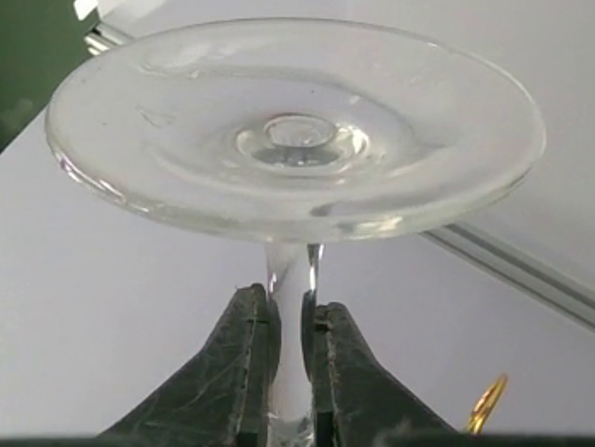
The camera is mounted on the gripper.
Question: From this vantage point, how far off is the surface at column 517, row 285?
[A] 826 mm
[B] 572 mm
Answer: A

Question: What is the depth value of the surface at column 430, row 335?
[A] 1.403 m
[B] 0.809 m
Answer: B

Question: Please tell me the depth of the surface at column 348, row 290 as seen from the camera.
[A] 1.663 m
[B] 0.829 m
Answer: B

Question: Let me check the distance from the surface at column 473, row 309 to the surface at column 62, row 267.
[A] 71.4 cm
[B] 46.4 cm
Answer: B

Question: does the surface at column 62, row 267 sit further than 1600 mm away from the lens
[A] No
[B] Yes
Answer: A

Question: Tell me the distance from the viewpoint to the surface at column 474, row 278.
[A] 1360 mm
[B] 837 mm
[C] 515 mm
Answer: B

